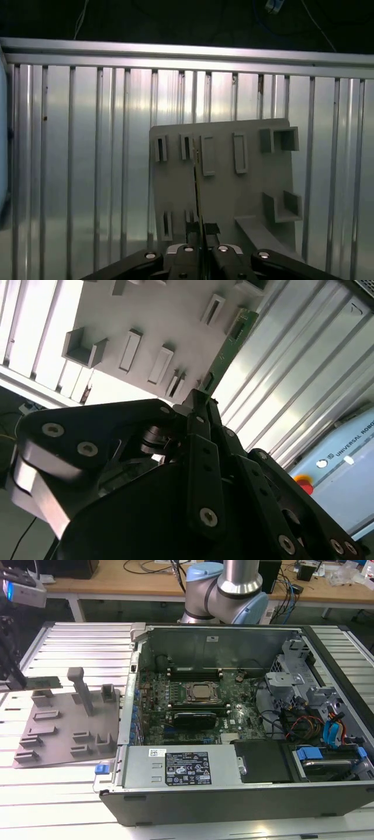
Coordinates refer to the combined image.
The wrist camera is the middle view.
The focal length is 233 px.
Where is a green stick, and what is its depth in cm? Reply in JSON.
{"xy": [233, 341], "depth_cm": 16.1}
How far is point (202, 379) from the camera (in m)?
0.335
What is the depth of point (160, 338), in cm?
30.9
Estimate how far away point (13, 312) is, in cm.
30.5
